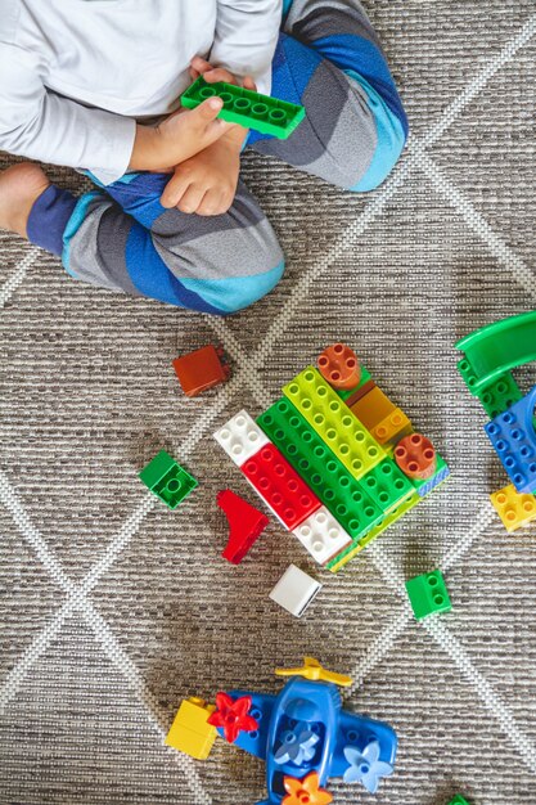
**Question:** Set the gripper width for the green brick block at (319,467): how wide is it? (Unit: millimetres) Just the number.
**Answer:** 31

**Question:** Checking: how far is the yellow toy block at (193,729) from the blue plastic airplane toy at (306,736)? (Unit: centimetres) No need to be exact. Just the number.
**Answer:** 12

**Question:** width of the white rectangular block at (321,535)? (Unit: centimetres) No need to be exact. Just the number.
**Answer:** 3

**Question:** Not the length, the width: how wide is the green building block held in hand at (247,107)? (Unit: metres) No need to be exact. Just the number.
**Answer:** 0.03

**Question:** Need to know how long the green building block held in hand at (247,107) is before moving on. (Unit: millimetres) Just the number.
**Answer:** 87

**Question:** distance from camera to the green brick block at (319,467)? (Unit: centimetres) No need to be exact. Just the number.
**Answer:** 102

